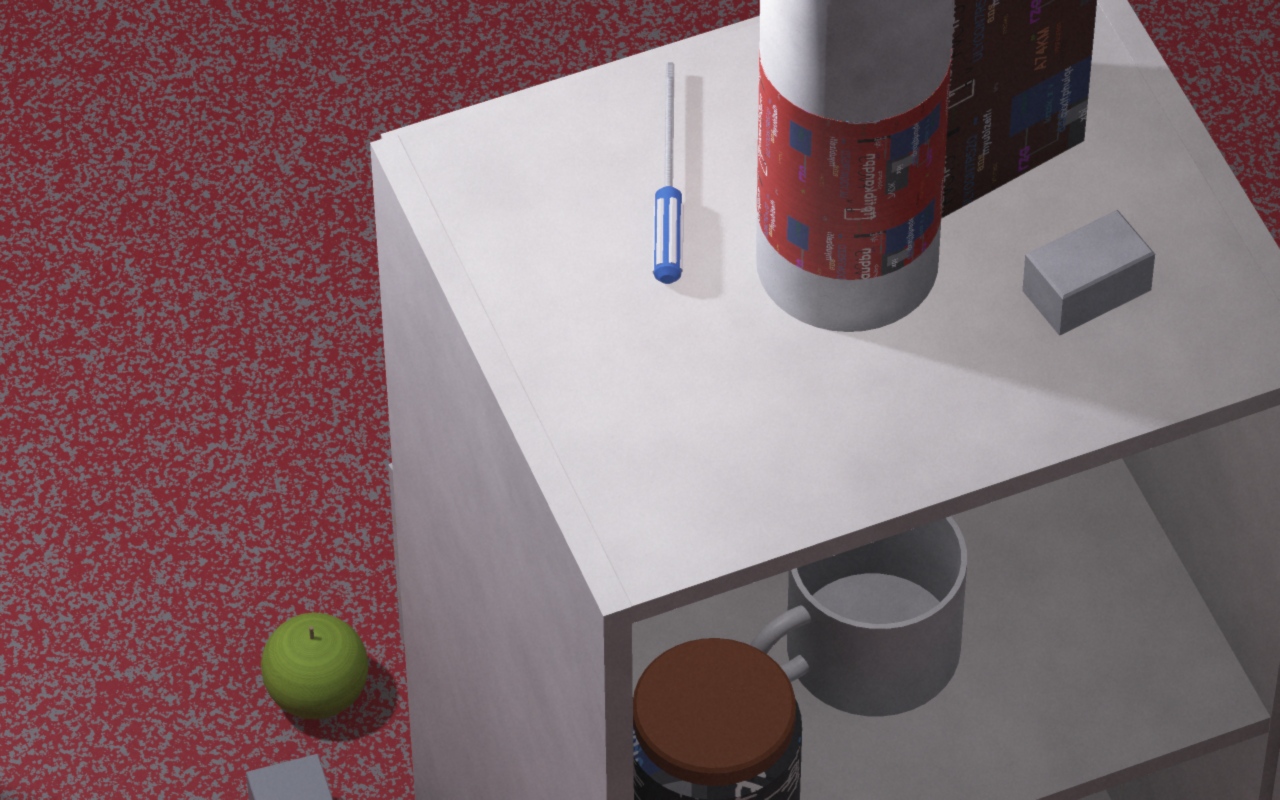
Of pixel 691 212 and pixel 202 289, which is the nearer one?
pixel 691 212

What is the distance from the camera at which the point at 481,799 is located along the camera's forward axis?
117.47 inches

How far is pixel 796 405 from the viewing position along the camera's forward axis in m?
2.618

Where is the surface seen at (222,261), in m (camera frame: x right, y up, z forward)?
(-0.258, 0.086, 3.436)

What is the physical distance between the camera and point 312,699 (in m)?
3.192

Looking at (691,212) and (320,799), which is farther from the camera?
(320,799)

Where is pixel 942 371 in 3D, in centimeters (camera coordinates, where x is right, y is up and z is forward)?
(14.3, 1.3, 263.0)

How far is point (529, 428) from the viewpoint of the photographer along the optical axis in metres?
2.610

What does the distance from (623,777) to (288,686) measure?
56.8 cm

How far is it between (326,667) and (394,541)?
8.2cm

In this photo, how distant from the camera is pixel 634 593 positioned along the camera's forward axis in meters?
2.553

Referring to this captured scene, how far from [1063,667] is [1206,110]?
717 mm

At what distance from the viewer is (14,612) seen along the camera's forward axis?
3.276m

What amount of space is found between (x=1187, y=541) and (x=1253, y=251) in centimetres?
27.0

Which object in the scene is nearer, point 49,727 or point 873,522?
point 873,522

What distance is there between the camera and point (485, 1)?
356.3cm

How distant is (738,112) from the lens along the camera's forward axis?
272.7 cm
